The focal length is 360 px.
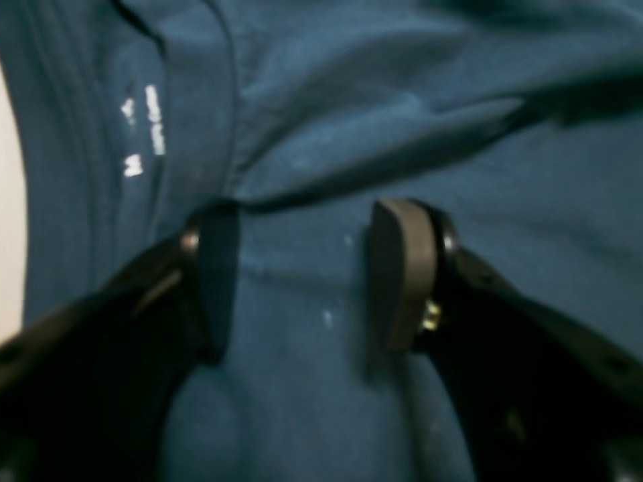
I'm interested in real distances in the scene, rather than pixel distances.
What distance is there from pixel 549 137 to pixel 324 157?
0.272 feet

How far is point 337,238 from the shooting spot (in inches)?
4.53

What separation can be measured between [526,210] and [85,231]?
0.141 metres

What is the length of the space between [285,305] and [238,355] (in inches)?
0.80

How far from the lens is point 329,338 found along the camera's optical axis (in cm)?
11.0

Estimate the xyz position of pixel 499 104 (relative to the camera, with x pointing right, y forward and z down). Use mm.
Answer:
(59, 122, -45)

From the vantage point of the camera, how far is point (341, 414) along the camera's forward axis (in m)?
0.107

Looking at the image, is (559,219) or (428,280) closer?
(428,280)

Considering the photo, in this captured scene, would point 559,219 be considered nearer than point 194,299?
No

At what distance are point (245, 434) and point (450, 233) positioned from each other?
79mm

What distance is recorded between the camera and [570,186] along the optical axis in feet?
0.426

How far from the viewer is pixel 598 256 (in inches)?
5.00

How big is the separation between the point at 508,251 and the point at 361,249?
50 mm

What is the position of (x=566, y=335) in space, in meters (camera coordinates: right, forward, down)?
(0.041, 0.061, 0.016)

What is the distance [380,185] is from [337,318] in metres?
0.045

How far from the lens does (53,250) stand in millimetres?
102

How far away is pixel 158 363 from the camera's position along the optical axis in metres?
0.081

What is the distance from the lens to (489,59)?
123 mm

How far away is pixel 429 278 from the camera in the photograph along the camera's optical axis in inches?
3.32

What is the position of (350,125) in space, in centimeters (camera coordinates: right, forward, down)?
(0.9, 11.7, -3.7)
